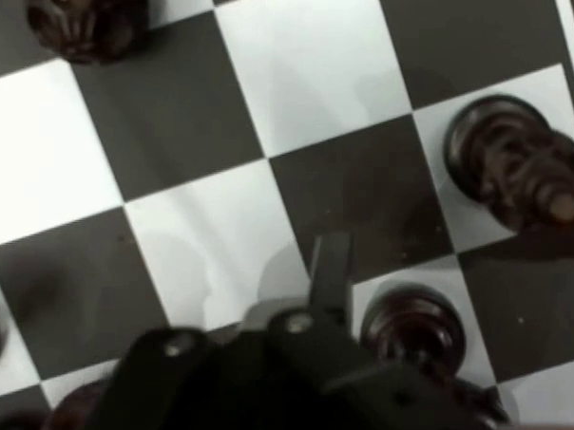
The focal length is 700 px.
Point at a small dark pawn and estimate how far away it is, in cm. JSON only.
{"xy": [517, 164], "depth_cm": 13.0}
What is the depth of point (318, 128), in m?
0.179
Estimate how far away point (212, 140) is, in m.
0.179
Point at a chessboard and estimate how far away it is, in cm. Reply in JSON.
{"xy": [116, 193], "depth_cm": 18.2}
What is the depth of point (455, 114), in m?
0.178
